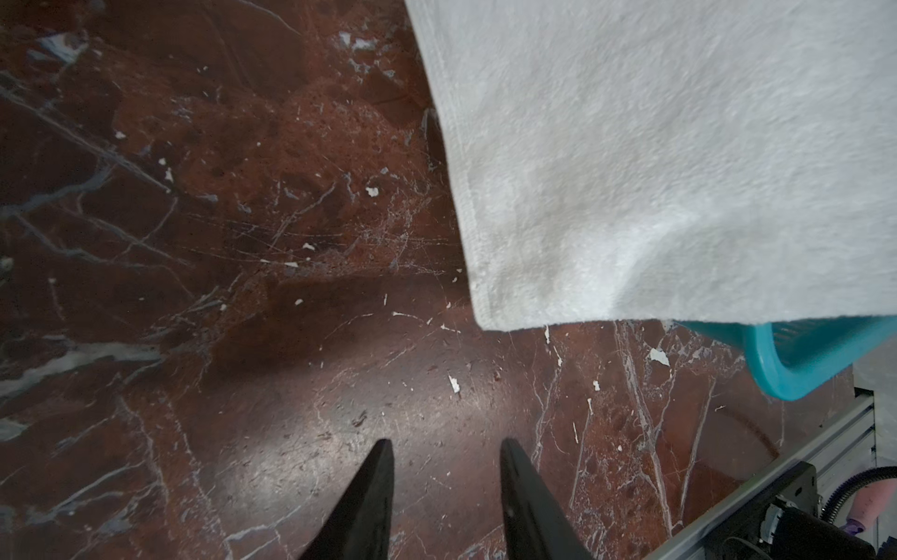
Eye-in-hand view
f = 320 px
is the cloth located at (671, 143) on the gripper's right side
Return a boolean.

True

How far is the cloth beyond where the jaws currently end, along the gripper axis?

7.4 centimeters.

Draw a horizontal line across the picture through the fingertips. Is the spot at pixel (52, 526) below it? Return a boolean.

True.

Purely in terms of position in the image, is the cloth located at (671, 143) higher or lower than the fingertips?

Higher.

